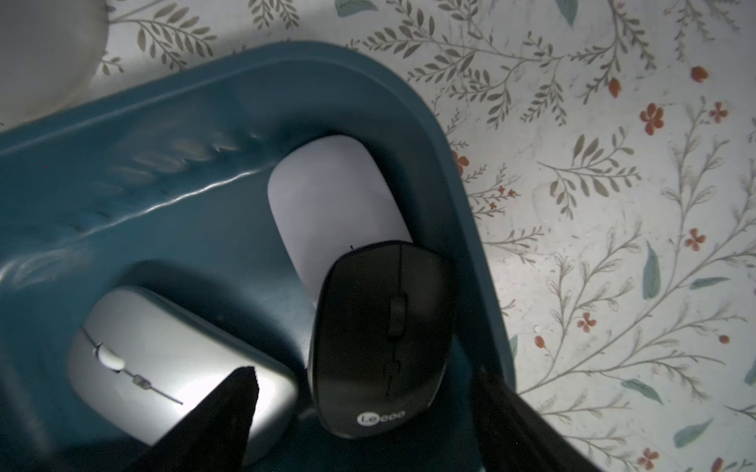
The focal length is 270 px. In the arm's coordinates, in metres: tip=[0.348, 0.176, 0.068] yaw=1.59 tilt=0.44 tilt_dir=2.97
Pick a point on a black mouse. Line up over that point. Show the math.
Black mouse: at (384, 321)
Going straight down, the gripper lands at: (368, 375)
Offset right in the image: about 0.005 m
Offset up in the image: about 0.020 m
Image right, in the arm's axes = (cos(yaw), sin(yaw)) = (cos(1.59), sin(1.59)) = (-0.019, 1.000)
Image up, in the arm's axes = (-sin(yaw), cos(yaw)) = (-1.000, -0.019)
Move = offset right * image right + offset up * image up = 0.005 * (-0.019, 1.000) + 0.020 * (-1.000, -0.019) = (-0.020, 0.005) m
New position = tip + move = (0.348, 0.176) + (-0.020, 0.005) = (0.328, 0.181) m
Distance to move = sqrt((-0.020)^2 + 0.005^2) = 0.021 m
Lined up already (within 0.02 m)? 0.021 >= 0.02, so no
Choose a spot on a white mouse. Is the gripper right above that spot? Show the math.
White mouse: at (334, 209)
Going straight down, the gripper lands at: (368, 375)
Offset right in the image: about -0.014 m
Offset up in the image: about 0.059 m
Image right, in the arm's axes = (cos(yaw), sin(yaw)) = (cos(1.59), sin(1.59)) = (-0.019, 1.000)
Image up, in the arm's axes = (-sin(yaw), cos(yaw)) = (-1.000, -0.019)
Move = offset right * image right + offset up * image up = -0.014 * (-0.019, 1.000) + 0.059 * (-1.000, -0.019) = (-0.059, -0.015) m
New position = tip + move = (0.348, 0.176) + (-0.059, -0.015) = (0.289, 0.161) m
Distance to move = sqrt((-0.059)^2 + (-0.015)^2) = 0.061 m
Lined up (within 0.02 m)? 0.061 >= 0.02, so no
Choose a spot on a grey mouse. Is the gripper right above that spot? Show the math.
Grey mouse: at (151, 358)
Going straight down, the gripper lands at: (368, 375)
Offset right in the image: about -0.097 m
Offset up in the image: about -0.005 m, ignoring height (the point only appears above the landing spot because of the viewpoint)
Image right, in the arm's axes = (cos(yaw), sin(yaw)) = (cos(1.59), sin(1.59)) = (-0.019, 1.000)
Image up, in the arm's axes = (-sin(yaw), cos(yaw)) = (-1.000, -0.019)
Move = offset right * image right + offset up * image up = -0.097 * (-0.019, 1.000) + (-0.005) * (-1.000, -0.019) = (0.007, -0.097) m
New position = tip + move = (0.348, 0.176) + (0.007, -0.097) = (0.355, 0.079) m
Distance to move = sqrt(0.007^2 + (-0.097)^2) = 0.097 m
Lined up (within 0.02 m)? 0.097 >= 0.02, so no
